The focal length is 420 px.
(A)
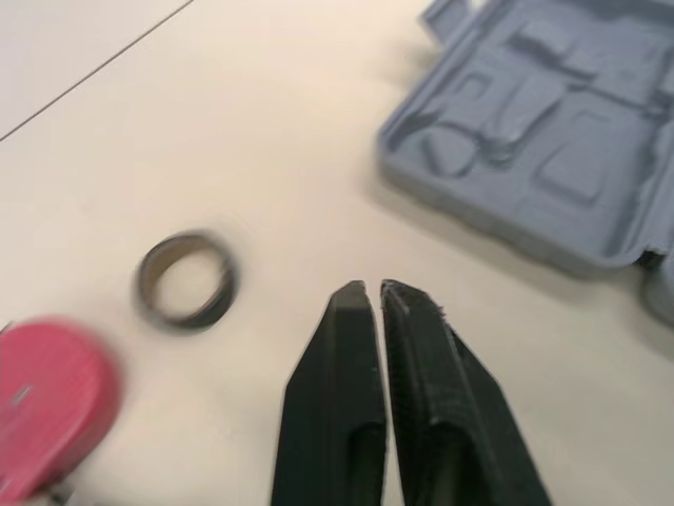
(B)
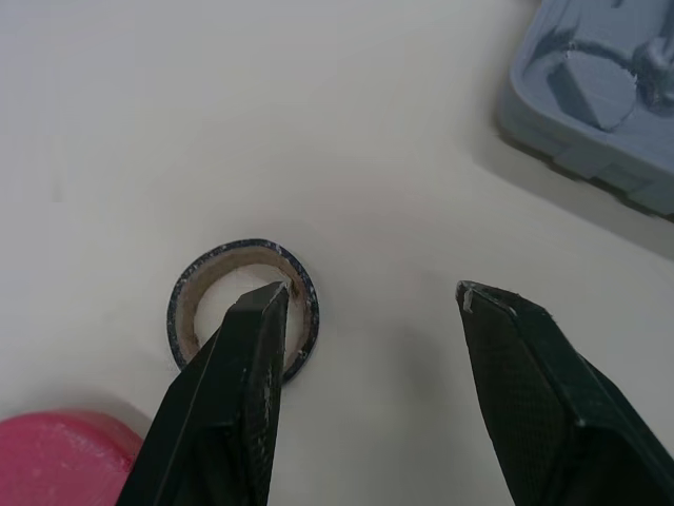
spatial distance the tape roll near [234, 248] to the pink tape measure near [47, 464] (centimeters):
6.6
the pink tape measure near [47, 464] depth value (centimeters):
9.3
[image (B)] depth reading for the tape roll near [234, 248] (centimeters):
12.0
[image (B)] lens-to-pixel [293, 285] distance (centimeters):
12.3
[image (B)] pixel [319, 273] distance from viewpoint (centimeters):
12.4
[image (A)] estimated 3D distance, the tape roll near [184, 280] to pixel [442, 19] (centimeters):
19.5
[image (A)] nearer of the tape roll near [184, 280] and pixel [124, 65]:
tape roll near [184, 280]
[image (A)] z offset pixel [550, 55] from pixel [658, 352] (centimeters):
6.9
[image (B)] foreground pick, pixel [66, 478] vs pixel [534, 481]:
pixel [534, 481]
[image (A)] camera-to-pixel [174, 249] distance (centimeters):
18.2
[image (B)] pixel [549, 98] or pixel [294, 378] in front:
pixel [294, 378]
